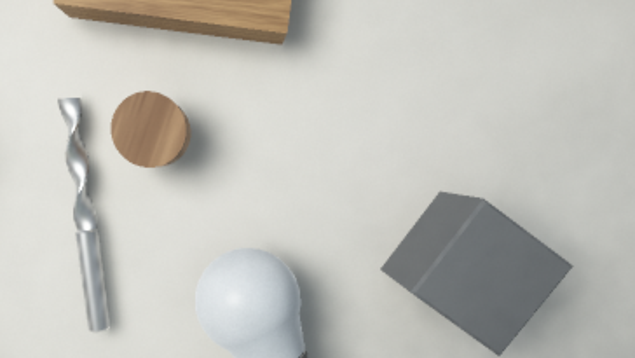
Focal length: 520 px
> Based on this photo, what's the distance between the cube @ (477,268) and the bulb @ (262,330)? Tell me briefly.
Estimated: 8.3 cm.
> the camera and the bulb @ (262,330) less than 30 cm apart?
yes
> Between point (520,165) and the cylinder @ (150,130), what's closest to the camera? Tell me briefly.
I'd say the cylinder @ (150,130).
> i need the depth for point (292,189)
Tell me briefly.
Roughly 23.6 cm from the viewpoint.
